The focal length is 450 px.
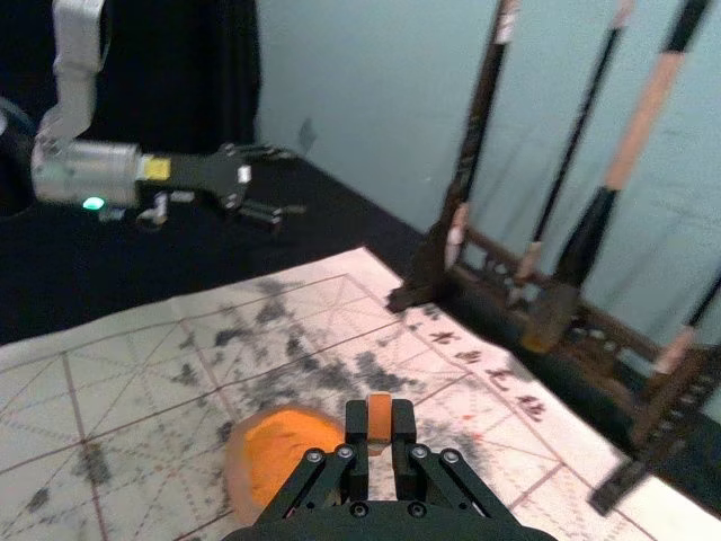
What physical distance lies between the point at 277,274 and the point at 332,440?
0.798 ft

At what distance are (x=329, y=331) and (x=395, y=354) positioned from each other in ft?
0.23

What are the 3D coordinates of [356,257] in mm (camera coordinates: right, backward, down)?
(-1, -565, -17)

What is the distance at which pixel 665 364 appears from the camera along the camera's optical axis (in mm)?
285

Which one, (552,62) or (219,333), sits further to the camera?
(552,62)

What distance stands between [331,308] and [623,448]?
28.8cm

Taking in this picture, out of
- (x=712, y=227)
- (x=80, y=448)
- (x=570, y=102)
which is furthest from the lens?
(x=570, y=102)

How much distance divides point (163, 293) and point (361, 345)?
21.3 centimetres

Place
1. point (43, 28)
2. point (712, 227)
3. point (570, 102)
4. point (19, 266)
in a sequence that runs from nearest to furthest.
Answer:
point (712, 227) < point (570, 102) < point (19, 266) < point (43, 28)

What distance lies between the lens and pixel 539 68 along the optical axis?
0.46 meters

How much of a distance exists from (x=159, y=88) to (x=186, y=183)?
669 mm

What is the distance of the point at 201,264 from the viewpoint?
512 millimetres

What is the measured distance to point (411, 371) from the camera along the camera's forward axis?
0.40 m

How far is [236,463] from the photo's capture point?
0.971 feet

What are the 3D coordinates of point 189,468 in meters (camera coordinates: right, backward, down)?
(-0.116, -0.303, 0.136)

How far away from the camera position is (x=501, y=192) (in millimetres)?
527

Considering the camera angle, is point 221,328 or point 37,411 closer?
point 37,411

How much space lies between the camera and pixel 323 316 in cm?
46.0

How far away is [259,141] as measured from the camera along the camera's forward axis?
3.363 feet

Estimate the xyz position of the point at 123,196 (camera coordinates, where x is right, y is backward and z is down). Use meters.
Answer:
(-0.204, -0.383, -0.064)

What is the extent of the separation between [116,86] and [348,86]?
496mm

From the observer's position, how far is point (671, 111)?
0.37m
